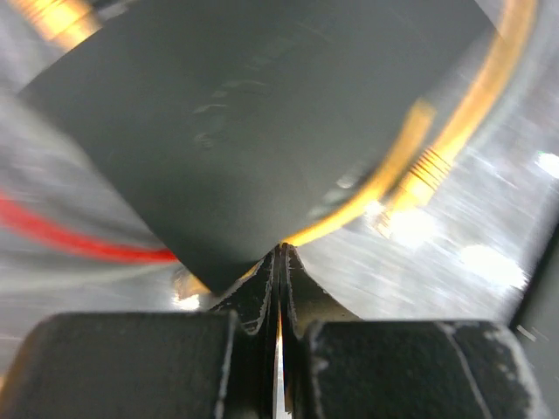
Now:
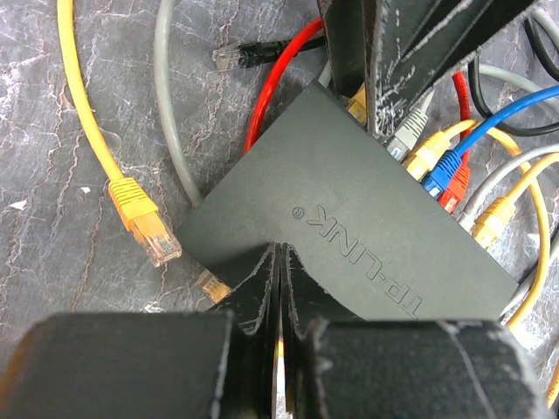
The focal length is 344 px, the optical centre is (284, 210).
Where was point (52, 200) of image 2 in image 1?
out of view
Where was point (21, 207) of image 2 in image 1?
out of view
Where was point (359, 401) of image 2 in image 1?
on the gripper
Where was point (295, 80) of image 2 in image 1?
out of view
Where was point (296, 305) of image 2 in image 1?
on the gripper
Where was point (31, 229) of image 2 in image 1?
out of view
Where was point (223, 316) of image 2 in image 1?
on the gripper
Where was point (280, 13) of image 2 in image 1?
out of view
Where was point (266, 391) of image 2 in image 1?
on the gripper
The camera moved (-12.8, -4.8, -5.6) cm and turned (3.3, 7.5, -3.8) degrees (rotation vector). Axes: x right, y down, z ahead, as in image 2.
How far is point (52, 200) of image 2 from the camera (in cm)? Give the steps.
Same point in image 1: out of view, so can't triangulate
Depth: about 16.3 cm
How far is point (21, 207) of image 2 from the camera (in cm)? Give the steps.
Same point in image 1: out of view, so can't triangulate
Depth: about 15.9 cm
